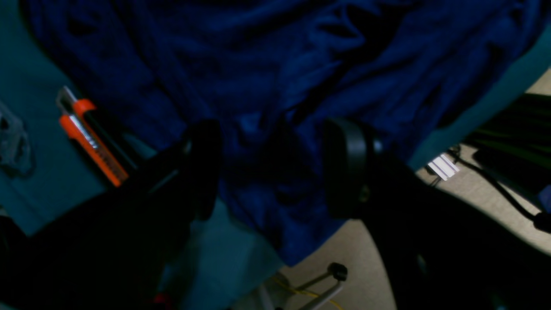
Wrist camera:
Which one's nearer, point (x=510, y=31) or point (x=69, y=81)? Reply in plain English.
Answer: It's point (x=510, y=31).
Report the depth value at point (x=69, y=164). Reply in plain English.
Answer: I'd estimate 8.4 inches.
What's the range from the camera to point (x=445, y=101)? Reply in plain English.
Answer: The depth is 5.7 inches.
